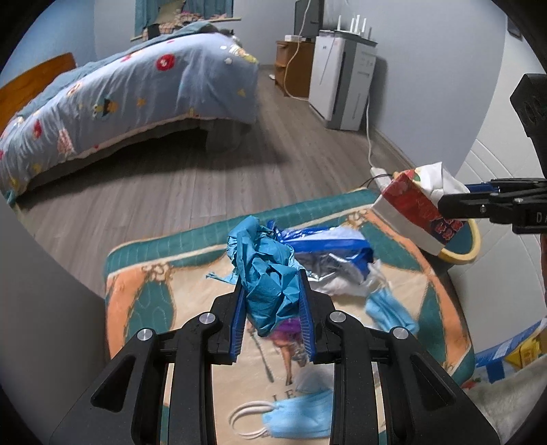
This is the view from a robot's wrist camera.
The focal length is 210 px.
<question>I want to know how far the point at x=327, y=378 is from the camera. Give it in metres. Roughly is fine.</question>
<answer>0.18 m</answer>
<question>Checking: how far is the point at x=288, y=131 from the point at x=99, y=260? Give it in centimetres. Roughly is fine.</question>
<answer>104 cm</answer>
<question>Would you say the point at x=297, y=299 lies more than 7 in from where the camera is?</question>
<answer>No</answer>
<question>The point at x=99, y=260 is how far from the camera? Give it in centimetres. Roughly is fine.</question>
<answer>50 cm</answer>
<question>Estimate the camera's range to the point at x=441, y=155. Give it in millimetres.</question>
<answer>638 mm</answer>
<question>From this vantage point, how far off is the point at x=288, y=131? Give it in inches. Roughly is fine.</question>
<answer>41 in</answer>
